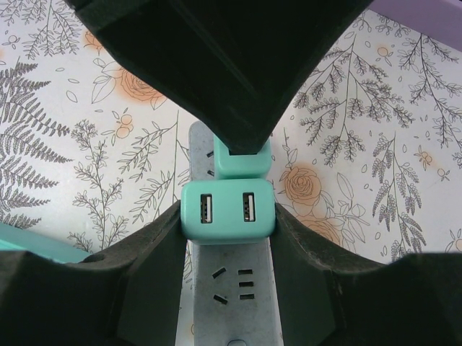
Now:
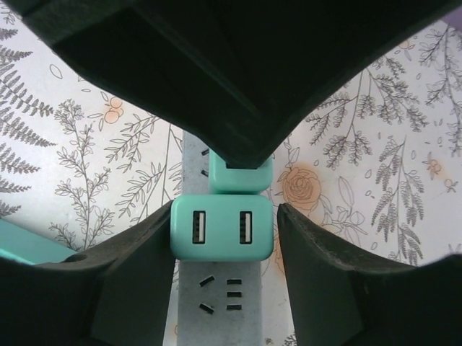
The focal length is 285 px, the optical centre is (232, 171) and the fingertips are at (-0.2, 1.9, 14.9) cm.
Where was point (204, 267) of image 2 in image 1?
[216, 259]
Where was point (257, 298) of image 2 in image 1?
[268, 286]
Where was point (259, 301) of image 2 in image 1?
[270, 289]
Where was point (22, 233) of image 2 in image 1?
[43, 242]
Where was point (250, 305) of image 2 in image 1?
[262, 293]
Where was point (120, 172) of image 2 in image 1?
[132, 181]
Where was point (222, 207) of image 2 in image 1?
[226, 190]
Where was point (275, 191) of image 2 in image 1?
[278, 190]
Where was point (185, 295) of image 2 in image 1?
[199, 288]
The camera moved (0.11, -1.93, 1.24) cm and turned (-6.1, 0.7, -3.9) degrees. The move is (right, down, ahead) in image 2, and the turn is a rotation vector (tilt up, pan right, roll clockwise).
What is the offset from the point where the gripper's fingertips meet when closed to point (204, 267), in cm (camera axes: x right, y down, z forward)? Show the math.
Match in image 1: (216, 259)
Lens distortion: small
Corrected for the turn = (216, 259) rotated by (6.1, -0.7, 3.9) degrees = (208, 225)
Parallax in y = 225 - 267 = -42 px
Pixels from centre = 225 - 171 = 54 px
Depth = (focal length × move down - pixels from centre × move ahead) / parallax = (285 × (-1.93) - 54 × 1.24) / (-42) = (-550.05 - 66.96) / (-42) = -617.01 / (-42) = 14.7 cm
Right of the camera = (x - centre x) × depth / focal length = (204 - 232) × 14.7 / 285 = -1.4 cm
Down from the camera = (y - centre y) × depth / focal length = (267 - 171) × 14.7 / 285 = 5.0 cm
Offset = (right, down, depth) - fingertips = (-1.4, 5.0, 14.7) - (-0.2, 1.9, 14.9) = (-1.2, 3.1, -0.2) cm
Between the fingers? maybe
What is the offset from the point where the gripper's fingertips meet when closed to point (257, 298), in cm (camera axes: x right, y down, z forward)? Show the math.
Match in image 1: (268, 286)
Lens distortion: small
Corrected for the turn = (268, 286) rotated by (6.1, -0.7, 3.9) degrees = (257, 254)
Parallax in y = 254 - 298 = -44 px
Pixels from centre = 254 - 171 = 83 px
Depth = (focal length × move down - pixels from centre × move ahead) / parallax = (285 × (-1.93) - 83 × 1.24) / (-44) = (-550.05 - 102.92) / (-44) = -652.97 / (-44) = 14.8 cm
Right of the camera = (x - centre x) × depth / focal length = (257 - 232) × 14.8 / 285 = 1.3 cm
Down from the camera = (y - centre y) × depth / focal length = (298 - 171) × 14.8 / 285 = 6.6 cm
Offset = (right, down, depth) - fingertips = (1.3, 6.6, 14.8) - (-0.2, 1.9, 14.9) = (1.5, 4.7, -0.1) cm
Between the fingers? no
